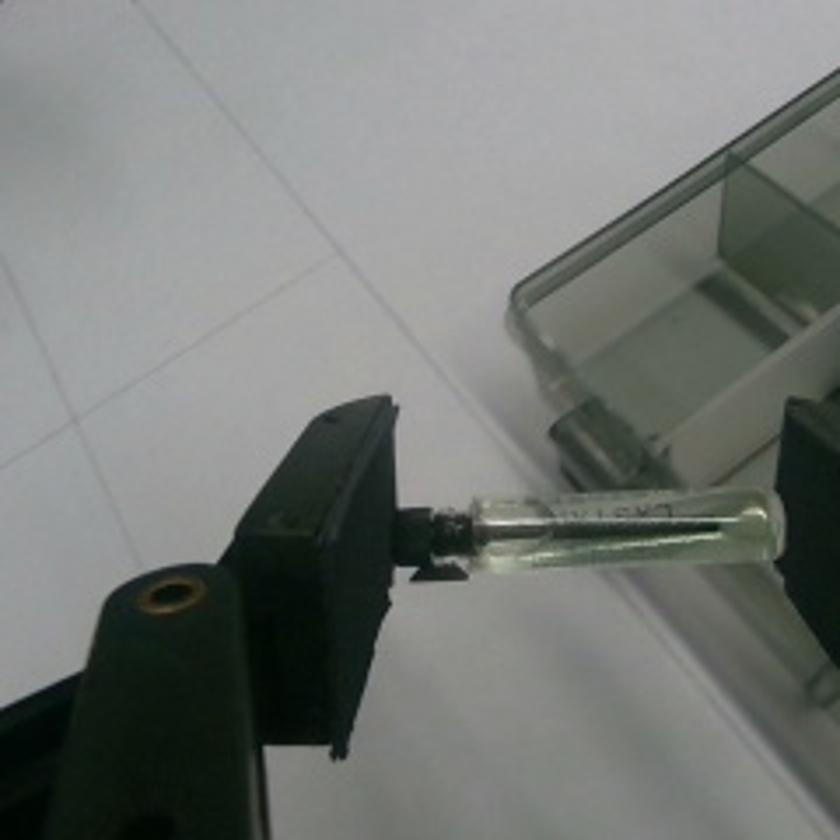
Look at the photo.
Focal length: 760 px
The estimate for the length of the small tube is 37 millimeters.
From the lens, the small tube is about 84 millimeters away.
